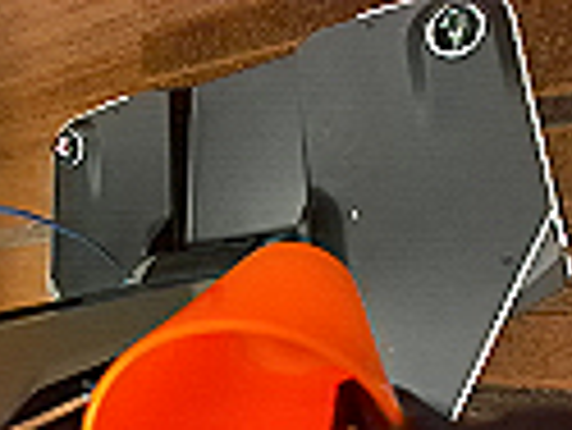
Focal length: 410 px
In terms of distance to the camera, between the spot at column 226, row 25 and the spot at column 148, row 400 the larger belongs to the spot at column 226, row 25.
The z-distance from the camera to the orange cup at column 253, row 345 is 156 millimeters.
From the lens, the spot at column 208, row 295 is about 140 millimeters away.
The z-distance from the camera to the spot at column 57, row 157 is 642 millimeters.
In this image, the depth of the spot at column 400, row 253 is roughly 398 millimeters.
As far as I can tell, the spot at column 327, row 144 is 448 millimeters from the camera.
